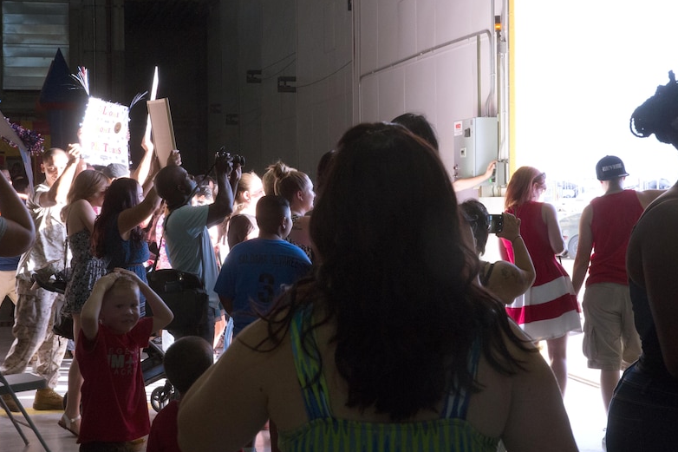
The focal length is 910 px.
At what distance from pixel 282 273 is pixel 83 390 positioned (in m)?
1.22

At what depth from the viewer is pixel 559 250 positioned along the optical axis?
555 cm

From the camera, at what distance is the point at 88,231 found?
5.53 meters

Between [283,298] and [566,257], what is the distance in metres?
6.87

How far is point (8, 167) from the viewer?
16201mm

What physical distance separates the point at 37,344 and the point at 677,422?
5.80 meters

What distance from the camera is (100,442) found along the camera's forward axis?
346 centimetres

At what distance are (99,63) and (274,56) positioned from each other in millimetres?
6883

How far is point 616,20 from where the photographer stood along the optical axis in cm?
651

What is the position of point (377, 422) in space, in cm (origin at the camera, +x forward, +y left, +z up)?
(129, -5, -28)

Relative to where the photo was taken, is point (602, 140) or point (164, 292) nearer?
point (164, 292)

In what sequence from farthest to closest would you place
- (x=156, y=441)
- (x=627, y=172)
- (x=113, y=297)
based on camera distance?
(x=627, y=172), (x=113, y=297), (x=156, y=441)

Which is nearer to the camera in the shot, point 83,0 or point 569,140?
point 569,140

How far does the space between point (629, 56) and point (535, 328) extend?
2.16m

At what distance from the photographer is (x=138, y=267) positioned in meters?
5.40

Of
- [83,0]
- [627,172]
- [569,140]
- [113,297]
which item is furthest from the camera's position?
[83,0]

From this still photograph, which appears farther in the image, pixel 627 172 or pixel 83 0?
pixel 83 0

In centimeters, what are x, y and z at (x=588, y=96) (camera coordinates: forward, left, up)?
(694, -192, 99)

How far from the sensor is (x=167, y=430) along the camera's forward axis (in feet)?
9.33

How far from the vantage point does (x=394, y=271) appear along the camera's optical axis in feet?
4.22

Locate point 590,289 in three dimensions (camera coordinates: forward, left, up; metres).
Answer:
(5.53, -1.53, -0.38)

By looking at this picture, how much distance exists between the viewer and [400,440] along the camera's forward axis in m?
1.29

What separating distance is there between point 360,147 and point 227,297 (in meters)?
3.38
